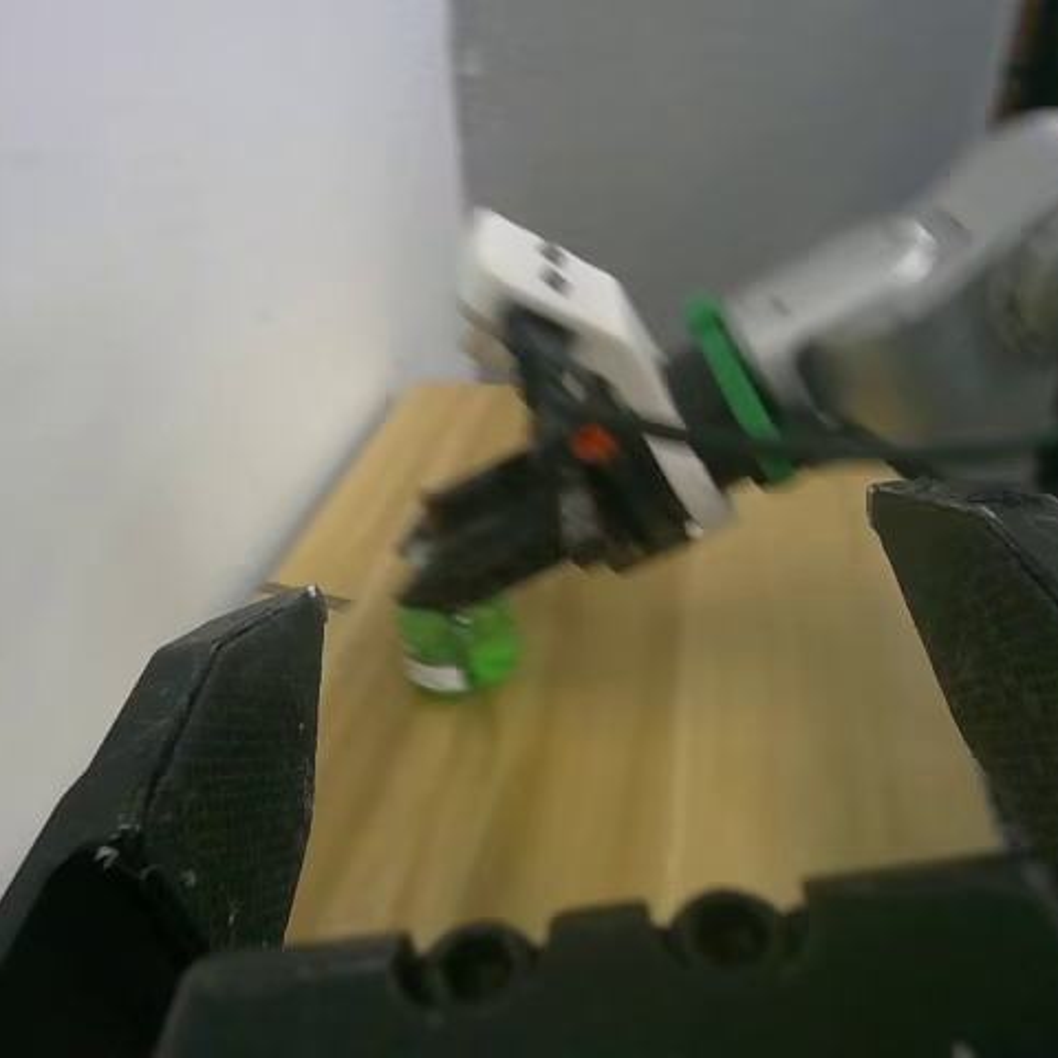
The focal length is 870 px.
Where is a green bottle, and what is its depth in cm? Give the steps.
Position in the image: (461, 646)
Edges: (406, 654), (516, 644)
Span in the image = √((516 - 406)² + (654 - 644)²) = 110 px
Actual span ≈ 4.1 cm
Depth = focal length · actual span / span in the image = 870 · 4.1 / 110 = 32.4 cm
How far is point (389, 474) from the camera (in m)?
0.457
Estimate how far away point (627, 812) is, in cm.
28.0
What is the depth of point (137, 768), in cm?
6.8
